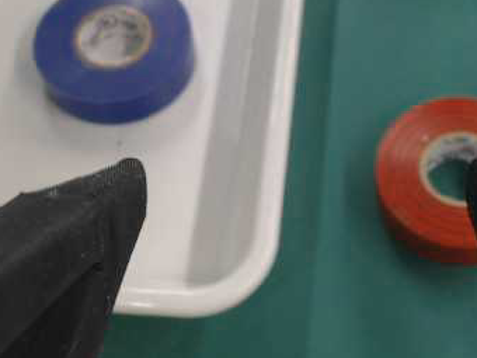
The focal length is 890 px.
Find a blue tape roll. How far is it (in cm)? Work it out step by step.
Position in the image: (114, 48)
Edge pixels: (37, 61), (191, 39)
Size in the image = sqrt((191 - 37)**2 + (61 - 39)**2) = 156 px
True size ~ 7.2 cm
Depth = focal length * true size / size in the image = 890 * 7.2 / 156 = 41.1 cm
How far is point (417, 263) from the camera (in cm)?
37.8
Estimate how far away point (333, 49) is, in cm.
44.0
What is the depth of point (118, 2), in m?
0.431
